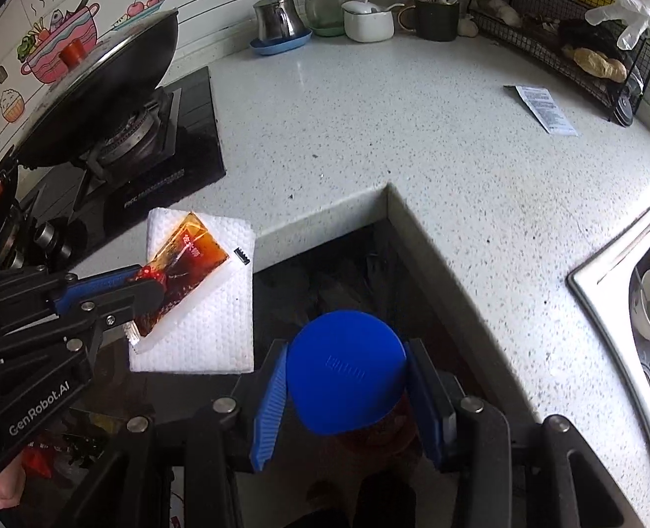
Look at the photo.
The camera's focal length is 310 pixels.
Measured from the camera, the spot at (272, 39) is 45.8 centimetres away.
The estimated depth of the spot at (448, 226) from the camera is 23.0 centimetres.
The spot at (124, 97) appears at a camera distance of 26.1 centimetres.
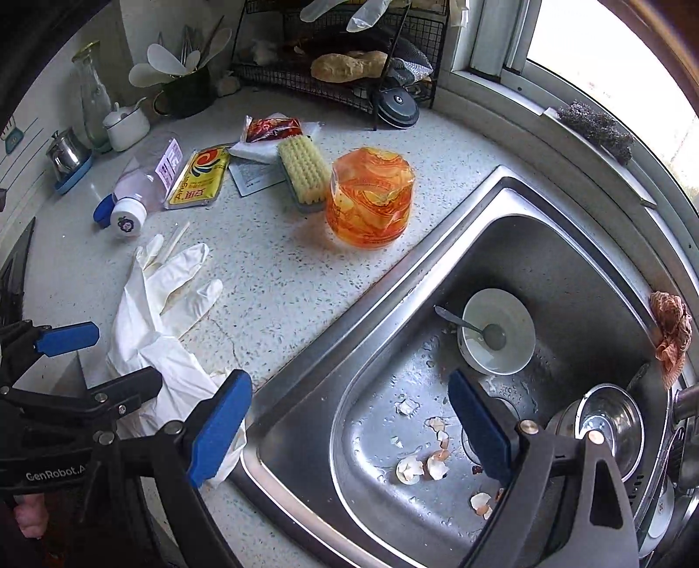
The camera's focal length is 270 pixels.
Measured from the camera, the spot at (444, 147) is 28.3 centimetres away.
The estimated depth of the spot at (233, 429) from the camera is 8.7 centimetres.
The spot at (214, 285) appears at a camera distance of 18.4 centimetres.
